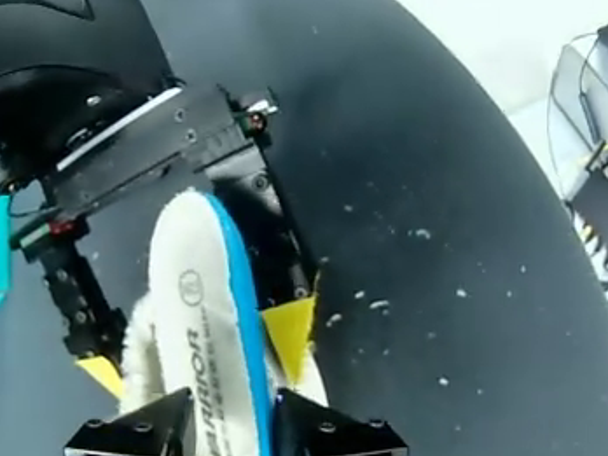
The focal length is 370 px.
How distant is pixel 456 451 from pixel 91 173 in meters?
0.179

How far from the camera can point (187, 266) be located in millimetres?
117

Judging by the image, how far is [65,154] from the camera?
10.5 centimetres

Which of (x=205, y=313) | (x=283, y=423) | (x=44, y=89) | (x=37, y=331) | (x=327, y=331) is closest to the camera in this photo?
(x=44, y=89)

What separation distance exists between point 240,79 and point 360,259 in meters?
0.142

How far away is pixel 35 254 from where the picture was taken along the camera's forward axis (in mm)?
134

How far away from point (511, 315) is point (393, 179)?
0.270 ft

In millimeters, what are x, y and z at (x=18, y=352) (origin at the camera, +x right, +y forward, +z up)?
(-238, 230, -102)

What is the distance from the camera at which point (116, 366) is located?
0.137 m

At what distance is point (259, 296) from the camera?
0.400 feet

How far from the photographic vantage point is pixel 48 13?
2.56 inches

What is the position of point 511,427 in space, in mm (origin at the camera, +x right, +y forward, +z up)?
(93, 122, -79)

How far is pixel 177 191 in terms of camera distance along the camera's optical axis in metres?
0.215

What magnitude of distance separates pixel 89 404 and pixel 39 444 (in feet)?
0.274

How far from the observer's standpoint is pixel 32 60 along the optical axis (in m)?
0.059

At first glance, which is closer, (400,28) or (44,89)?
(44,89)

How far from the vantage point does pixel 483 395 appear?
131 mm

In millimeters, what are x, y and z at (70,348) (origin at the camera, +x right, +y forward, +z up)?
(-103, 135, -54)

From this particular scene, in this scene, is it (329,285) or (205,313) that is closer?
(205,313)

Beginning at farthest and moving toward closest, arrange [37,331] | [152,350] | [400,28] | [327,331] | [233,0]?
[233,0] → [37,331] → [400,28] → [327,331] → [152,350]

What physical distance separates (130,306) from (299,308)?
132mm

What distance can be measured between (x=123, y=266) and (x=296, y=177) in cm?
12.2

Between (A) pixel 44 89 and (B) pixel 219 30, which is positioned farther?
(B) pixel 219 30
